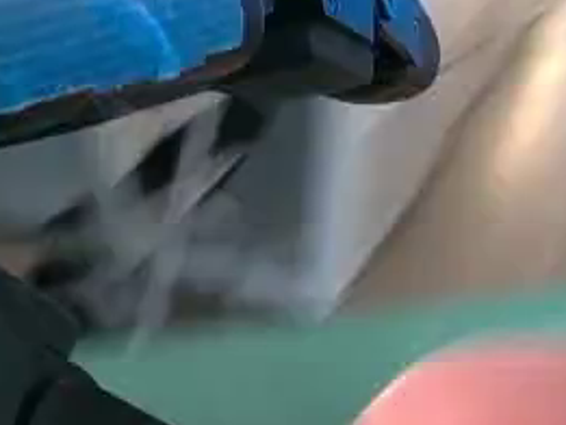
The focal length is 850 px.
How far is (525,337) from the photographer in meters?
0.557

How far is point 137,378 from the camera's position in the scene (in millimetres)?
481

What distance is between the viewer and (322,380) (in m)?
0.496

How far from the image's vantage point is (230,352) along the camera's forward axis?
1.677 ft

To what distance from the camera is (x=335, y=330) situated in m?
0.543

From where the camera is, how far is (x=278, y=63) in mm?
114

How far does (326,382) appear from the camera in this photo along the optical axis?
49.4 cm

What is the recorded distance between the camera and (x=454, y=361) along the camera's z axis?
1.172ft
